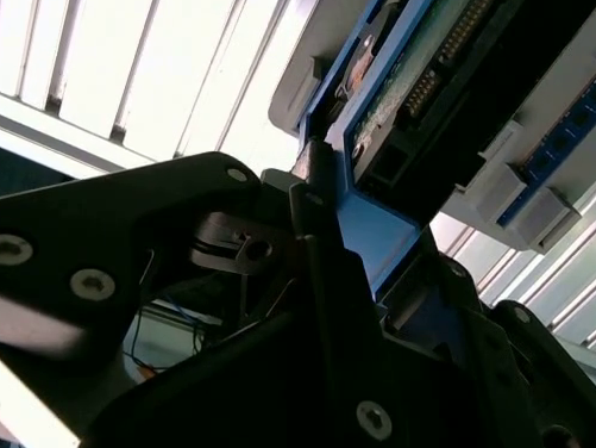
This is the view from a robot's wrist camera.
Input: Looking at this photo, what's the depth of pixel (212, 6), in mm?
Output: 258mm
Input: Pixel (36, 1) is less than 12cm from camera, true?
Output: no
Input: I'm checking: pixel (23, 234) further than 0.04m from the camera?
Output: yes
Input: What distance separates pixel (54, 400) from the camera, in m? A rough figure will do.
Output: 0.07m
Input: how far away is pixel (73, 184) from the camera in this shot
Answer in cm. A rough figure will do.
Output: 9cm
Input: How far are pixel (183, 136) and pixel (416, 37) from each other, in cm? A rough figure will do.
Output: 20cm
